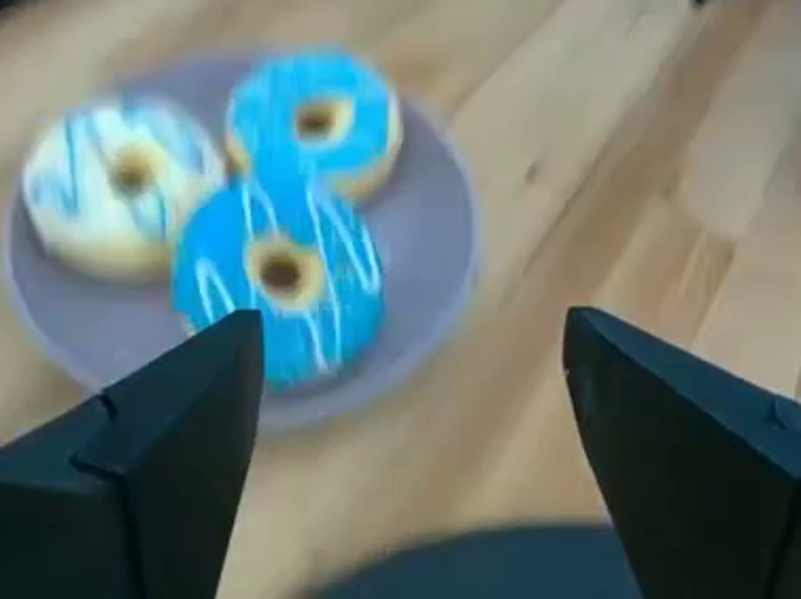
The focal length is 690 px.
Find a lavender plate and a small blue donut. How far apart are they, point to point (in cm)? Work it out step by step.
Lavender plate: at (105, 326), depth: about 27.4 cm
Small blue donut: at (275, 258), depth: about 26.6 cm
Offset in the image plane: about 7.4 cm
Depth offset = 27.4 - 26.6 = 0.8 cm
Distance = sqrt(offset in the image plane^2 + depth offset^2) = sqrt(7.4^2 + 0.8^2) = 7.4 cm
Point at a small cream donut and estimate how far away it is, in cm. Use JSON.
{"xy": [124, 170], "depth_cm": 28.9}
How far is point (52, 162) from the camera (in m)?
0.280
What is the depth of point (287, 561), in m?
0.235
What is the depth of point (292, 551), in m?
0.238
